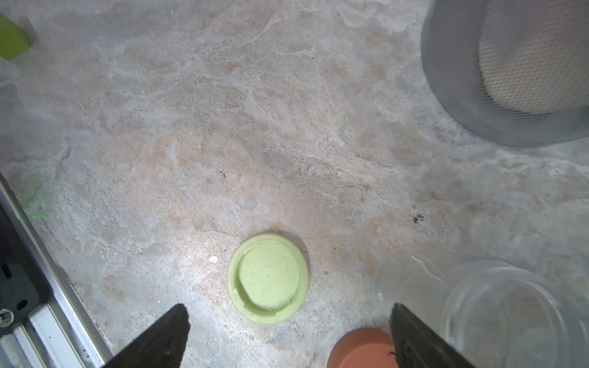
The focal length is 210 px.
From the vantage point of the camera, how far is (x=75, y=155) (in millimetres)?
226

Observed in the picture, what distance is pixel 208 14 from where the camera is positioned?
0.806 feet

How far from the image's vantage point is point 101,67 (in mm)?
238

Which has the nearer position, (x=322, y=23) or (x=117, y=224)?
(x=117, y=224)

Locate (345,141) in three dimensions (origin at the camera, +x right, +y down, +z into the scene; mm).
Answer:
(67, -55, 228)

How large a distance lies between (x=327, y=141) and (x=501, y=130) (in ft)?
0.585

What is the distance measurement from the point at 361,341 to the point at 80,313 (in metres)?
0.280

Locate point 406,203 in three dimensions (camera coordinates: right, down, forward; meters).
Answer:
(0.129, 0.008, 0.220)

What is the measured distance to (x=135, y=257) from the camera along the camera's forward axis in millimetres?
214

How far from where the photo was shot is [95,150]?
0.227 meters

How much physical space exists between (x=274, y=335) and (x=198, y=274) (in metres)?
0.096

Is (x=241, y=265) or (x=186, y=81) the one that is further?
(x=186, y=81)

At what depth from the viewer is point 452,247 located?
21.5 cm

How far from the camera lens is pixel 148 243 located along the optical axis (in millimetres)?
215

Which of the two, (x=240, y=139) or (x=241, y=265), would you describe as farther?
(x=240, y=139)

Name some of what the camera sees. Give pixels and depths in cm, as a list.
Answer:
- pale green lid (267, 278): 20.2 cm
- rust-red lid (359, 349): 19.4 cm

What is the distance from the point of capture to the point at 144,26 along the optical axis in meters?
0.244

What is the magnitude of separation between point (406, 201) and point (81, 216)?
13.61 inches
